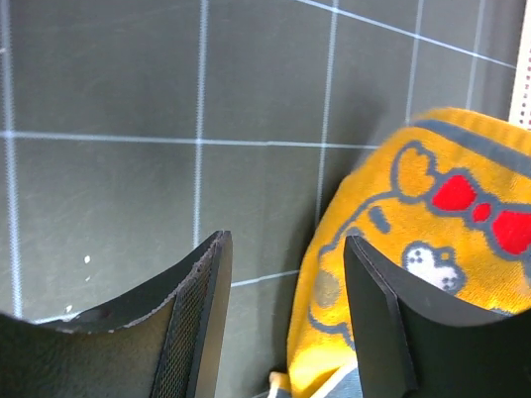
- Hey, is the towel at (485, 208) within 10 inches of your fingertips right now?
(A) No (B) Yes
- (B) Yes
